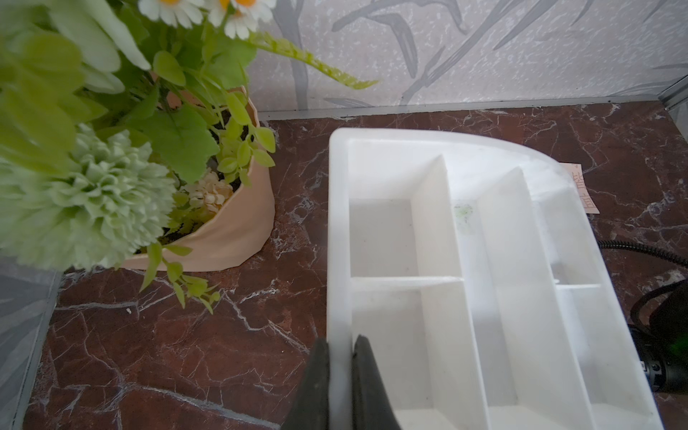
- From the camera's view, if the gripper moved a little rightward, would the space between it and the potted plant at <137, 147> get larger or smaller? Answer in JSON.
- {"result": "larger"}
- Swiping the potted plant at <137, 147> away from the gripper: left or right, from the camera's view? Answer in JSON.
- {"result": "left"}
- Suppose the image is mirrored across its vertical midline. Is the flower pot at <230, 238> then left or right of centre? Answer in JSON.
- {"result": "right"}
